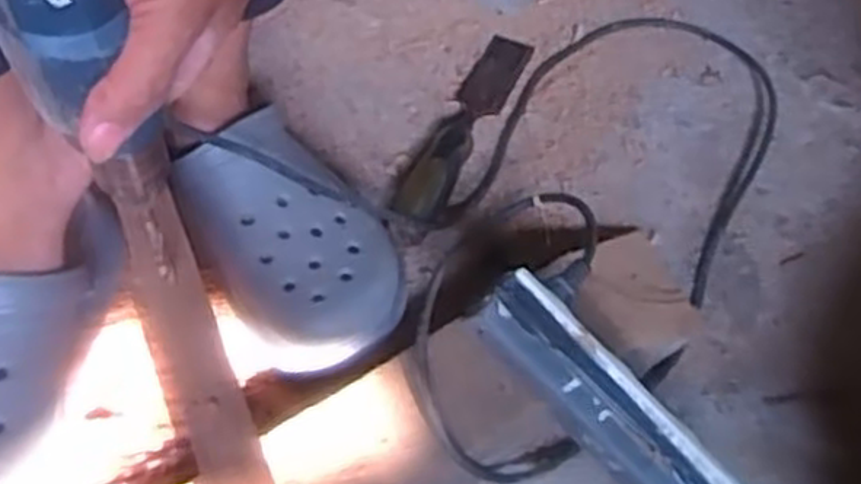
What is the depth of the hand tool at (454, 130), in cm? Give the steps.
Edge pixels: (507, 36), (406, 221)
Real span across the view ≈ 16.5 cm
Apparent span = √((507 - 406)² + (221 - 36)²) = 211 px
Focal length ≈ 990 px
Distance from the camera = focal length · real span / apparent span = 990 · 16.5 / 211 = 77.4 cm
